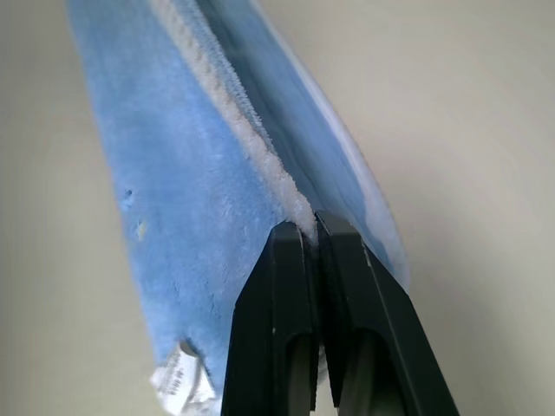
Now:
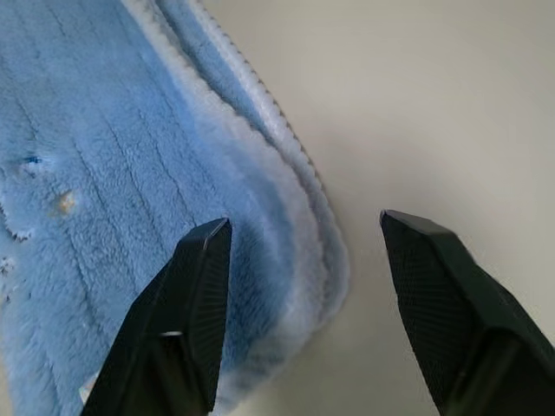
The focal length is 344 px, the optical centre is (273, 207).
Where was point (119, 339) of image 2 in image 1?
on the gripper
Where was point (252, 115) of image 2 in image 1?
[343, 163]
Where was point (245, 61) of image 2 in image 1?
[337, 118]
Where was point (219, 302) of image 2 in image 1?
on the gripper
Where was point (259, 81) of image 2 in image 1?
[347, 135]
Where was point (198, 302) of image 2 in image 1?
on the gripper
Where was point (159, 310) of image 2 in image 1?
on the gripper
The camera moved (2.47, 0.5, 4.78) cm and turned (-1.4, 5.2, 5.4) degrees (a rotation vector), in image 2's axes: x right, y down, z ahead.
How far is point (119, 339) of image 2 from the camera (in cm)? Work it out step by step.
Match in image 1: it moves with the camera, so can't triangulate
Depth by eye ≈ 6.1 cm
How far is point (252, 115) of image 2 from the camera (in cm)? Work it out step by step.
Match in image 1: (343, 163)
Lens distortion: small
With the camera's turn undone = (343, 163) rotated by (1.4, -5.2, -5.4) degrees = (306, 150)
Disparity in x = 306 - 252 = 54 px
Pixels from centre = 306 - 273 = 33 px
Depth = (focal length * move right - pixels from centre * move ahead) / disparity = (344 * 2.47 - 33 * 4.78) / 54 = (849.68 - 157.74) / 54 = 691.94 / 54 = 12.8 cm
